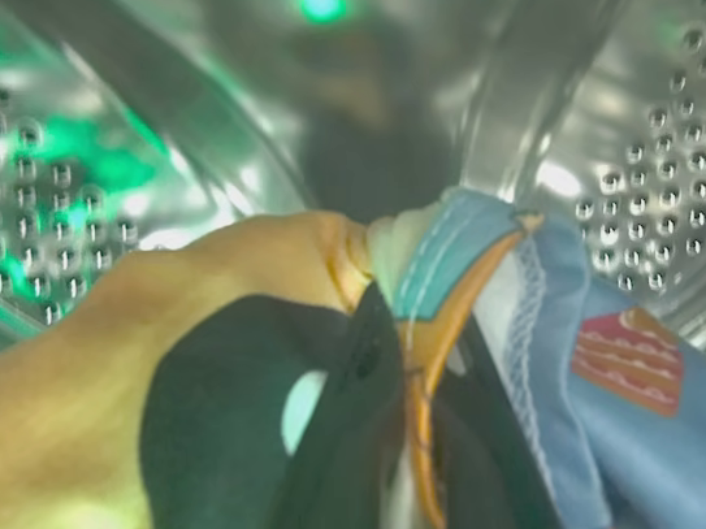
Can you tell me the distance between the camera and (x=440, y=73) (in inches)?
9.91

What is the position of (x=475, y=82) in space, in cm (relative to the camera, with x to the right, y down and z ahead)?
(5.1, -7.5, 25.5)

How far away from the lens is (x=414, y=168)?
270mm

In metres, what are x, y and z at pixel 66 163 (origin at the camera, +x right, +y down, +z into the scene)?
(-0.122, -0.044, 0.284)

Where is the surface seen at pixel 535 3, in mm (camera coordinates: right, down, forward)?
(72, -104, 238)

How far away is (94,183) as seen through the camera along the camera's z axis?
290mm

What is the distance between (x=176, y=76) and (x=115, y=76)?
0.025m

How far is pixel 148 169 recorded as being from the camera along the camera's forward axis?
0.942 feet

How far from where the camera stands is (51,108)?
27.2 centimetres

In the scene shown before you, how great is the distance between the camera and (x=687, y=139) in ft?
0.859

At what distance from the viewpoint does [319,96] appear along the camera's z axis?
0.261 m

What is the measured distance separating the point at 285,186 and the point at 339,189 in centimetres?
2.5

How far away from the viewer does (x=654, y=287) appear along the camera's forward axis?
293mm

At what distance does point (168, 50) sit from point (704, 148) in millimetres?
233

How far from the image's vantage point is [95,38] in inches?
10.11

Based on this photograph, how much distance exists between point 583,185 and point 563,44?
0.215ft
